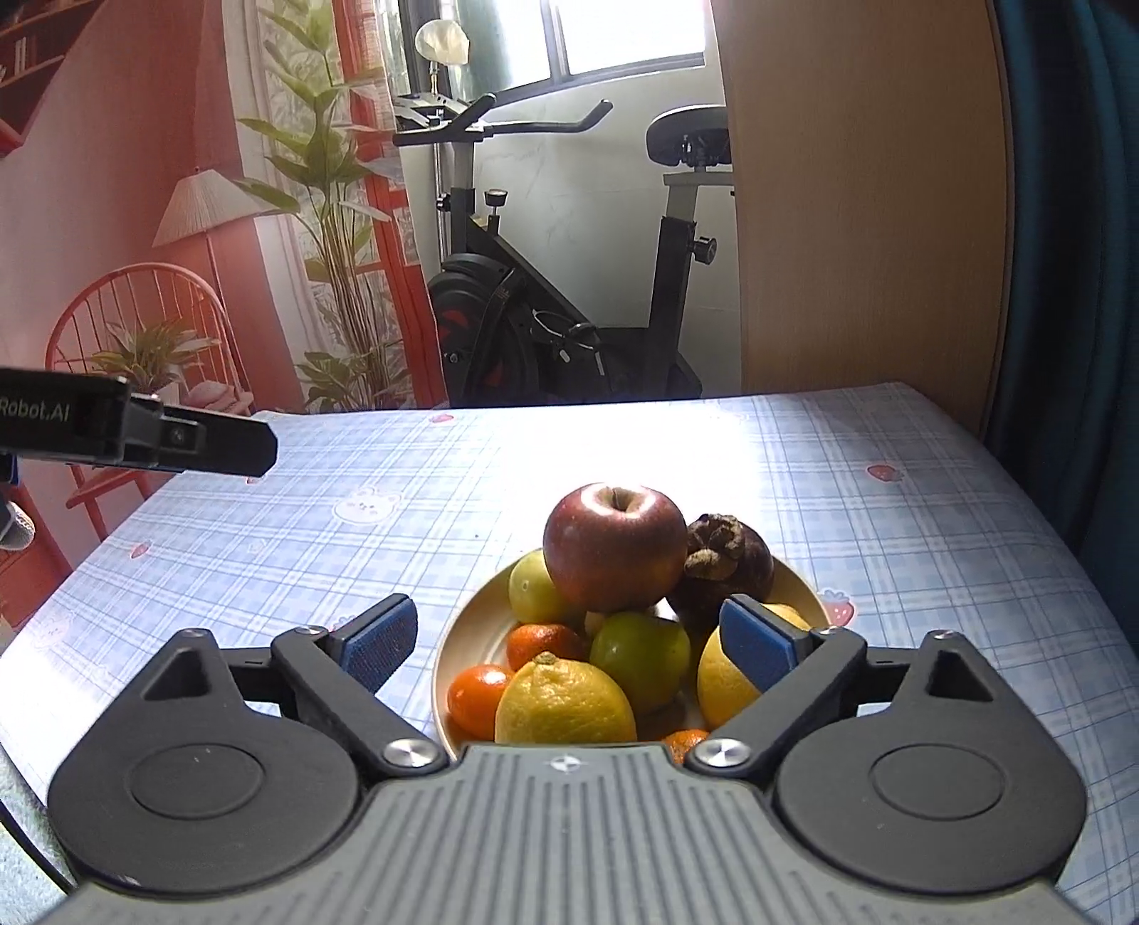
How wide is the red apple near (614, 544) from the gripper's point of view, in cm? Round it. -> 7 cm
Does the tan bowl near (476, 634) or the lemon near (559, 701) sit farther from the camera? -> The tan bowl
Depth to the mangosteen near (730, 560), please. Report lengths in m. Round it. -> 0.25 m
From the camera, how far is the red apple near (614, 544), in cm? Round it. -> 23 cm
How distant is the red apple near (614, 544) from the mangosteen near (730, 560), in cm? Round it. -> 6 cm
